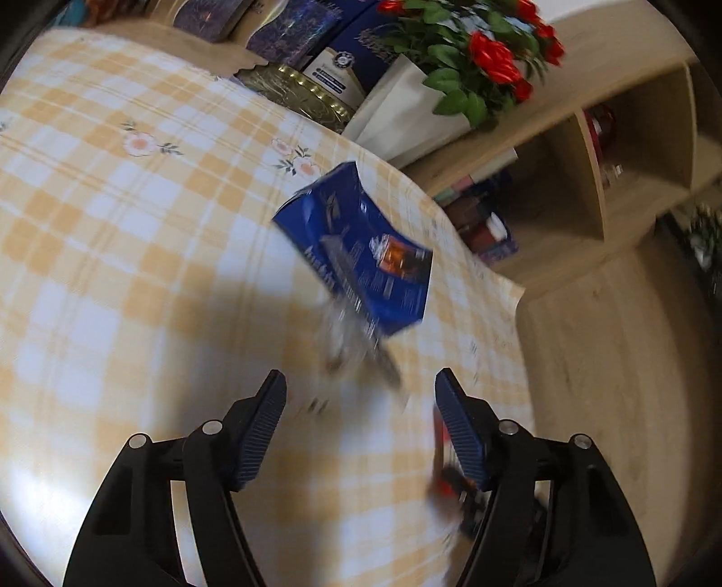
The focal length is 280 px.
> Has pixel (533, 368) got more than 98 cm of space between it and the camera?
Nope
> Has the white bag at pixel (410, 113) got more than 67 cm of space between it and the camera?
Nope
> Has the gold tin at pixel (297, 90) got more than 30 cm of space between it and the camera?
Yep
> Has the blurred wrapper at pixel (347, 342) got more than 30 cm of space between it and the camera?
Nope
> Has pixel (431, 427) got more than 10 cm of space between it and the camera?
Yep
